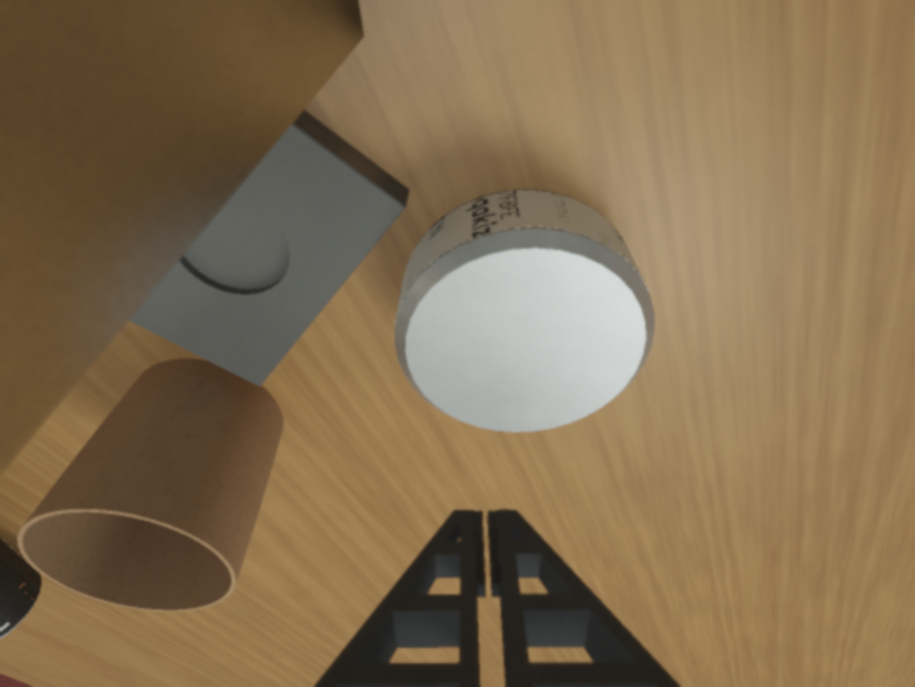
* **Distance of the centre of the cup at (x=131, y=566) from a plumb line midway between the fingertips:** 143 mm
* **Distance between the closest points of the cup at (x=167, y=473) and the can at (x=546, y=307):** 75 mm
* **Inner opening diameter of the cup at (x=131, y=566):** 69 mm
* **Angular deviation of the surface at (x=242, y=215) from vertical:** 90°
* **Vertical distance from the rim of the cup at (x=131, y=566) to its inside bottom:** 71 mm
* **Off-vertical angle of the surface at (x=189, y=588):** 1°
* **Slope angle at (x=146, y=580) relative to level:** 89°
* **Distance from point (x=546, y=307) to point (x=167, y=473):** 139 mm
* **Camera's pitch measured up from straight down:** 40°
